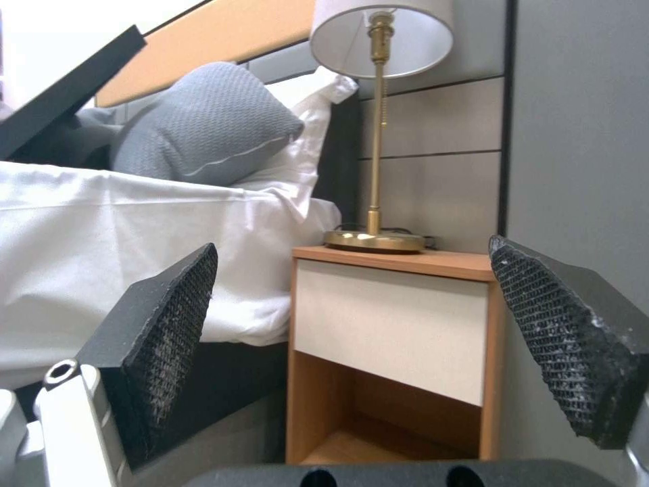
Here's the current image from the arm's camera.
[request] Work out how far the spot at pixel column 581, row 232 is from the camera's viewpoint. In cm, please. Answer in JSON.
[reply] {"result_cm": 71.7}
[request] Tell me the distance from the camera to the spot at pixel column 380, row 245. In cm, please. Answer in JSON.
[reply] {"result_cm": 68.4}
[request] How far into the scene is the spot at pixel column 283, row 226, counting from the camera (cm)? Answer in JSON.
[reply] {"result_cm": 73.9}
